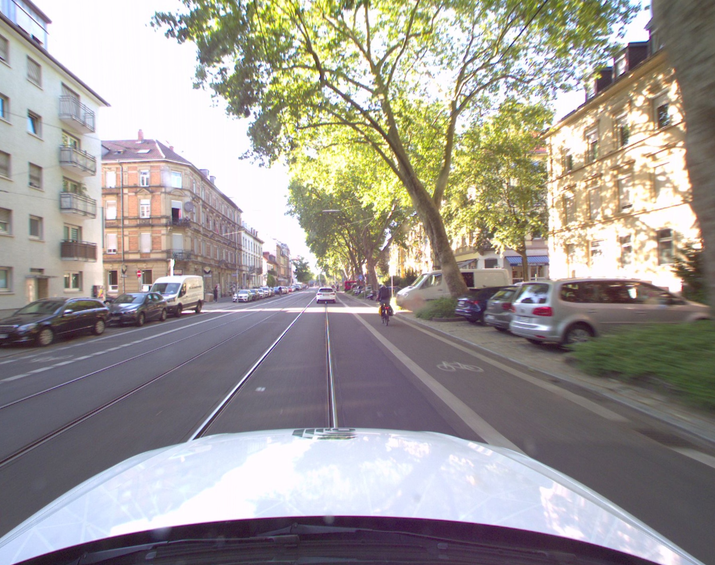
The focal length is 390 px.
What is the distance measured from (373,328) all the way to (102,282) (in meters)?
20.5

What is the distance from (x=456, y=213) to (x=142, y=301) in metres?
23.9

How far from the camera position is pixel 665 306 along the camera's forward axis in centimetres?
907

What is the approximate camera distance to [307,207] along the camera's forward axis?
47.0m

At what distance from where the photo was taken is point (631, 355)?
6191 mm

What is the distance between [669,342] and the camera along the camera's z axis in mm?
6181

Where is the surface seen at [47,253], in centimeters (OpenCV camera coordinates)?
(-1696, -155, 1936)

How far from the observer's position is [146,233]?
38.6 m

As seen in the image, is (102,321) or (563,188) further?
(563,188)

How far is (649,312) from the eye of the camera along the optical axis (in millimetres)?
9044

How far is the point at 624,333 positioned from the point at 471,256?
1577 inches

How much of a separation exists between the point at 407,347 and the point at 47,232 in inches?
821

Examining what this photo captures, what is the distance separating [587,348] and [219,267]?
51.1m

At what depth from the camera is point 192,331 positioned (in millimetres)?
13537

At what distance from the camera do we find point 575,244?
28245 mm

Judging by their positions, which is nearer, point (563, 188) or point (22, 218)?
point (22, 218)

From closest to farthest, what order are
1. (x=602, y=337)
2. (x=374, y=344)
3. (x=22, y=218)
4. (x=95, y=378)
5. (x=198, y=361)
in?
(x=95, y=378)
(x=602, y=337)
(x=198, y=361)
(x=374, y=344)
(x=22, y=218)

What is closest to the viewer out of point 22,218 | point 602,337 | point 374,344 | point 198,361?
point 602,337

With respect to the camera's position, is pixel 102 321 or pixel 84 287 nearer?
pixel 102 321

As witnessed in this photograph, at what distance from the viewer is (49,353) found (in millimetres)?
9750

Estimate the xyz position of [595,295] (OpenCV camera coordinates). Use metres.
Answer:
(5.10, 0.28, 8.97)

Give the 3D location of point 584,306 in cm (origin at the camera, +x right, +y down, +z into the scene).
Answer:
(485, 51, 889)

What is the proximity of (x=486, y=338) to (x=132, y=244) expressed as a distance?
3908 centimetres
